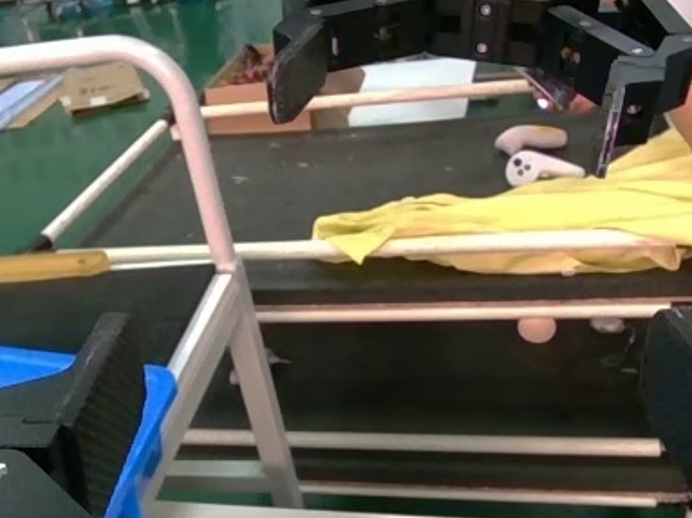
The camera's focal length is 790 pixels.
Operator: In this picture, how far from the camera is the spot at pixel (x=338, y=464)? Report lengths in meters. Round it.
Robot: Maybe 1.37m.
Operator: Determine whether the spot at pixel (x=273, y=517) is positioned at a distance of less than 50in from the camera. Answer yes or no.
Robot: yes
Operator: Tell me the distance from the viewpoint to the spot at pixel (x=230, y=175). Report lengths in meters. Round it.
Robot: Around 1.59m.
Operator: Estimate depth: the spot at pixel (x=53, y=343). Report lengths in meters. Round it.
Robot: 0.70m.
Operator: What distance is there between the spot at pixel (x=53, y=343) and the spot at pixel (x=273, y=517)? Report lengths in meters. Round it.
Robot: Somewhere around 0.28m.
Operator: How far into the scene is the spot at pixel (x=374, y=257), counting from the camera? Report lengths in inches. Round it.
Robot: Roughly 45in.
